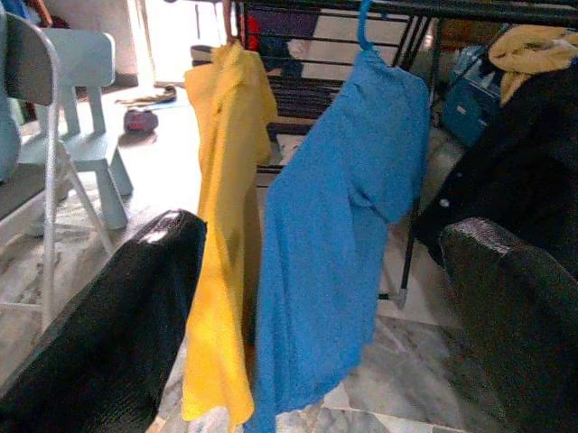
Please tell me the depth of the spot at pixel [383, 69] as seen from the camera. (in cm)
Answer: 41.8
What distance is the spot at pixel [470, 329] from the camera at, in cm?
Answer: 8.8
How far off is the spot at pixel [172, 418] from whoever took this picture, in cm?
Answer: 78.9
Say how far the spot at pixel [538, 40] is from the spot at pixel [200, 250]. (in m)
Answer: 1.066
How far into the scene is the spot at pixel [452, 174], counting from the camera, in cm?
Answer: 60.8
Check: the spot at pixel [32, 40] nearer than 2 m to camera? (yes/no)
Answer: Yes.
